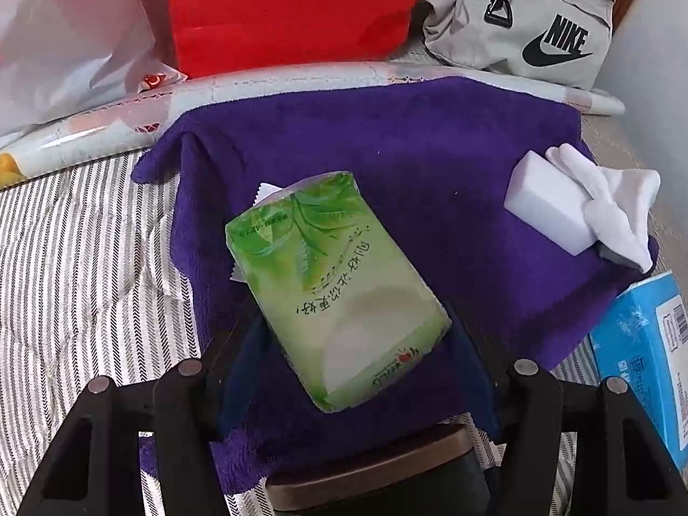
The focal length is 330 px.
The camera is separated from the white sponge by 21.6 centimeters.
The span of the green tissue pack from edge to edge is 5.0 centimeters.
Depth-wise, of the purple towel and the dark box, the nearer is the dark box.
